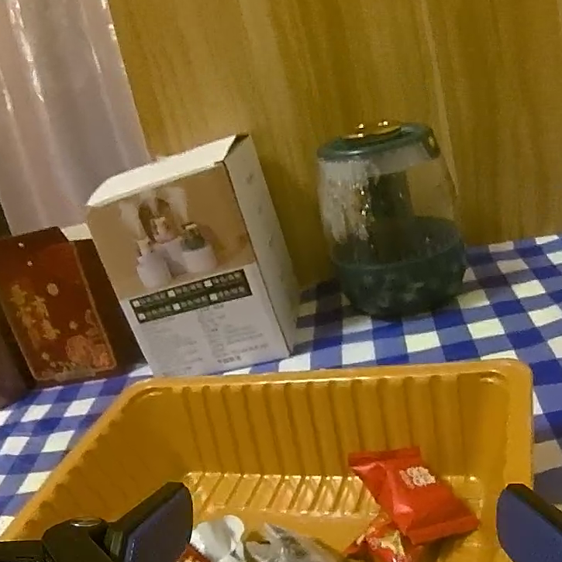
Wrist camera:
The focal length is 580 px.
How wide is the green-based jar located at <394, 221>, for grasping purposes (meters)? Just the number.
0.115
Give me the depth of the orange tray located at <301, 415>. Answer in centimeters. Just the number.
35.7
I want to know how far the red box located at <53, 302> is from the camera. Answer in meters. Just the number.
0.513
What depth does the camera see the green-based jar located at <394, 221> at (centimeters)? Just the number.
47.5
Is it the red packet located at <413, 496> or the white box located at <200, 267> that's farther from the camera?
white box
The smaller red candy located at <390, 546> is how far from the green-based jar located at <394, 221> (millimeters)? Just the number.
285
